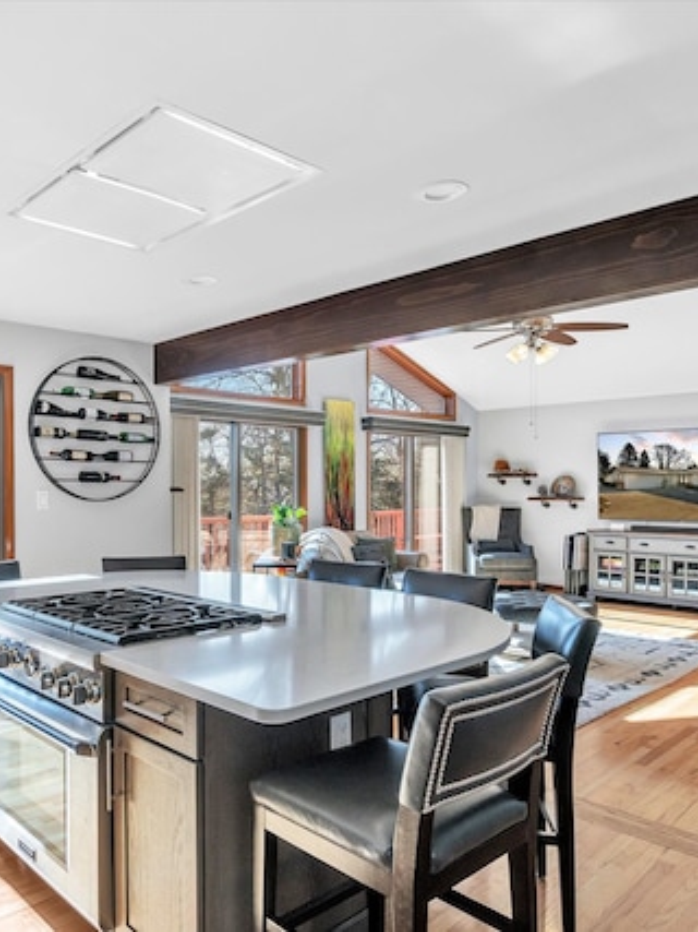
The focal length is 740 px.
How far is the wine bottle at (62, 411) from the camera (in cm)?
465.6
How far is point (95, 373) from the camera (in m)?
4.848
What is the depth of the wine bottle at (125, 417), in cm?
499.2
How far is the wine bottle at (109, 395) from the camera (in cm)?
493.4
